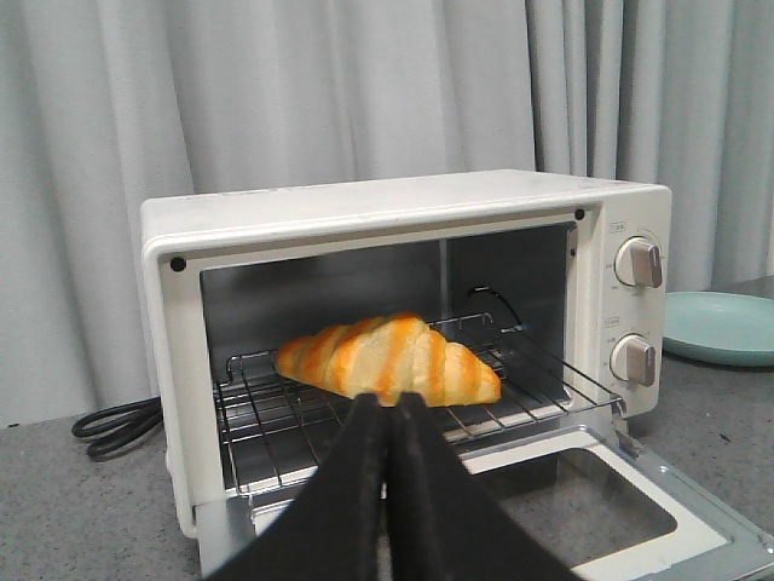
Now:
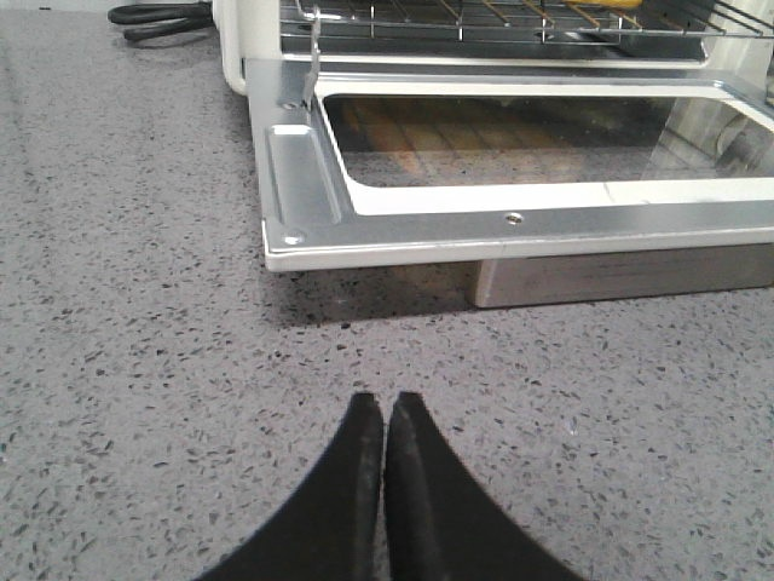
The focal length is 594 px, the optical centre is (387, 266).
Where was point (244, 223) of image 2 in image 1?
out of view
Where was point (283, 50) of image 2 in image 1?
[226, 486]
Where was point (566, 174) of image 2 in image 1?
hidden
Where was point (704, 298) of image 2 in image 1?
out of view
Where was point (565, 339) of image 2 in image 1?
out of view
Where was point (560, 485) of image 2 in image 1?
out of view
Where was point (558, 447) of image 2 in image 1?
out of view
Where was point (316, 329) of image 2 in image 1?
out of view
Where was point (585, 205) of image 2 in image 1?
out of view
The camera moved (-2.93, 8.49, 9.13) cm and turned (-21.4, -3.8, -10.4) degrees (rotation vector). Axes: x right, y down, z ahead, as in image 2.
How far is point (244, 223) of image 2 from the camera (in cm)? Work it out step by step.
Same point in image 1: out of view, so can't triangulate
Depth by eye ≈ 25.4 cm
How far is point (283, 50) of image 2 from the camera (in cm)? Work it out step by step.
Same point in image 1: (226, 486)
Lens distortion: small
Corrected for the turn = (226, 486) rotated by (21.4, 3.8, 10.4) degrees = (260, 228)
Disparity in y = 228 − 50 = 178 px
Pixels from centre = 228 − 266 = -38 px
Depth = (focal length × move down − pixels from centre × move ahead) ÷ disparity = (594 × 8.49 − (-38) × 9.13) ÷ 178 = (5043.06 − (-346.94)) ÷ 178 = 5390 ÷ 178 = 30.3 cm
